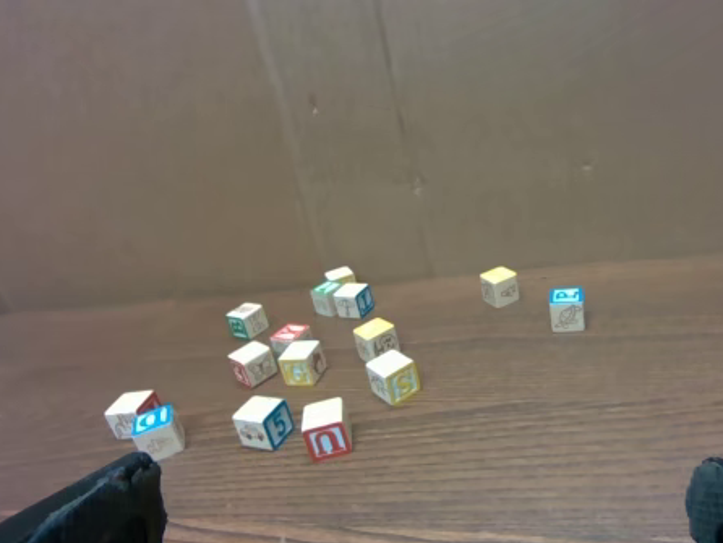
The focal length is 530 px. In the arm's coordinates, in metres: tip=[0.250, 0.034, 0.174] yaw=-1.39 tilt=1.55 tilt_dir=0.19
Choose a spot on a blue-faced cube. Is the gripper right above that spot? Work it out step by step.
Blue-faced cube: at (566, 297)
Going straight down, the gripper lands: below the picture
Offset right in the picture ≈ 0.086 m
Offset up in the picture ≈ 0.358 m
Picture right, in the arm's axes = (cos(yaw), sin(yaw)) = (cos(-1.39), sin(-1.39)) = (0.180, -0.984)
Picture up, in the arm's axes = (-sin(yaw), cos(yaw)) = (0.984, 0.180)
Move = offset right × picture right + offset up × picture up = 0.086 × (0.180, -0.984) + 0.358 × (0.984, 0.180) = (0.368, -0.020) m
Target = tip + move = (0.250, 0.034) + (0.368, -0.020) = (0.618, 0.014) m
Distance to move = √(0.368² + (-0.020)²) = 0.369 m
Lined up (within 0.02 m)? 0.369 ≥ 0.02, so no
